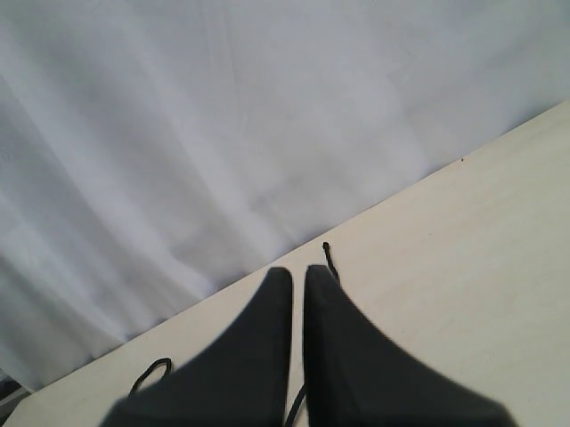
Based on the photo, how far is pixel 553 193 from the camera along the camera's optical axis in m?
0.495

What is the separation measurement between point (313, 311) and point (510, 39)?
2.214ft

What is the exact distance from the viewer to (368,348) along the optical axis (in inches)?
2.95

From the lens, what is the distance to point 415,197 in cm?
67.3

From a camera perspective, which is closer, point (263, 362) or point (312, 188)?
point (263, 362)

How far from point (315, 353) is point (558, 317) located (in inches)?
13.83

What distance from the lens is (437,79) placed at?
657 millimetres

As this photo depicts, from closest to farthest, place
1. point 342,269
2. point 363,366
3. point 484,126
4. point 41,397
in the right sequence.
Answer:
point 363,366, point 342,269, point 484,126, point 41,397

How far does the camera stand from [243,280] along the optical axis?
0.781 meters

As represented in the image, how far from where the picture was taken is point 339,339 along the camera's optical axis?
3.08 inches

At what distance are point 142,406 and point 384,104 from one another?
662mm

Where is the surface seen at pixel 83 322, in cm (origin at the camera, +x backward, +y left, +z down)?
(-84.0, 38.1, 24.0)

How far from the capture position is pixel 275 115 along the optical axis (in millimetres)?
683

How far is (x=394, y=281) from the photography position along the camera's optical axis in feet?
1.716

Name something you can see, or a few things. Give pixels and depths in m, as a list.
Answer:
- curtain [223, 133]: 0.697 m

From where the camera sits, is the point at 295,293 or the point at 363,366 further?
the point at 295,293

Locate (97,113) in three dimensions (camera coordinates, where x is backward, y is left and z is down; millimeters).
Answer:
(-688, 291, -129)

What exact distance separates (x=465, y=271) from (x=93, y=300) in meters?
0.661
